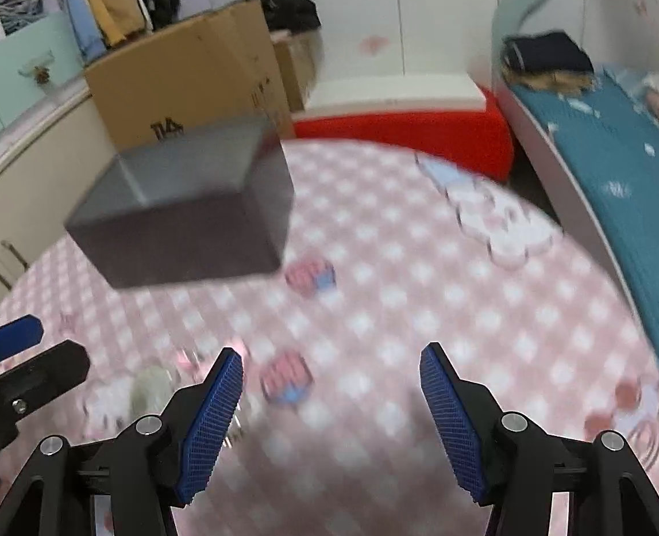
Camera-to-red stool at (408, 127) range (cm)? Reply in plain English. Close to 113.2 cm.
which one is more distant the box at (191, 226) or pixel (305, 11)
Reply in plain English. It's pixel (305, 11).
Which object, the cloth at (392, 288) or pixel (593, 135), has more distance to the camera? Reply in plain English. Pixel (593, 135) is further.
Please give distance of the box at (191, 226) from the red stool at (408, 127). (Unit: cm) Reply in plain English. 110.2 cm or so.
